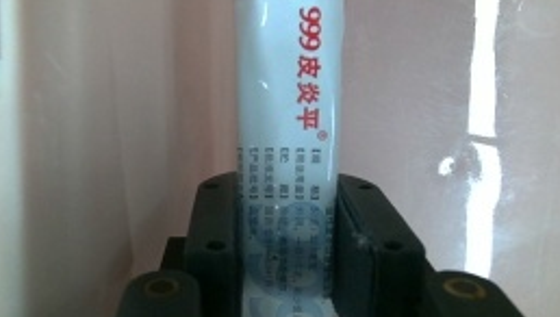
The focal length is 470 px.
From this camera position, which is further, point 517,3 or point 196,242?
point 517,3

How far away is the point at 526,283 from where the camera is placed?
0.554 ft

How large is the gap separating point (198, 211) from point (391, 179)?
10.2 centimetres

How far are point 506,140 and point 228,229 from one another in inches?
4.82

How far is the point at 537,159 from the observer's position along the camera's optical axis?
0.544 feet

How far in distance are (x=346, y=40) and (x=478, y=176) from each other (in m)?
0.067

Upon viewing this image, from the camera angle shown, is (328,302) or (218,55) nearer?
(328,302)

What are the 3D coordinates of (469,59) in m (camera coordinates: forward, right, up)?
(0.167, 0.064, 0.033)

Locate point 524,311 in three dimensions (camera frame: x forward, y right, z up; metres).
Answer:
(0.170, 0.086, -0.054)

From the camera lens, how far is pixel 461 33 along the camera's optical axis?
0.167 meters

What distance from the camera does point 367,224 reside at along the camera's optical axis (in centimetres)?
8.5

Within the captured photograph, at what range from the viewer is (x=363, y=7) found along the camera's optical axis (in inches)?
6.77

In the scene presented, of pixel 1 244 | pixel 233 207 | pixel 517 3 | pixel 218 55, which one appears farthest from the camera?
pixel 218 55

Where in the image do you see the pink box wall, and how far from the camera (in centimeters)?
(543,87), 16.4 centimeters

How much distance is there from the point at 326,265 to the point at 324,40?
44 mm

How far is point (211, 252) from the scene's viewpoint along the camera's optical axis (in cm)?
7.4

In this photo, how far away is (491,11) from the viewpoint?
16.5cm

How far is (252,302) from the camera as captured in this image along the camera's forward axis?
9.4cm

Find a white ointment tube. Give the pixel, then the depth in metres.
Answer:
(285, 120), 0.091 metres
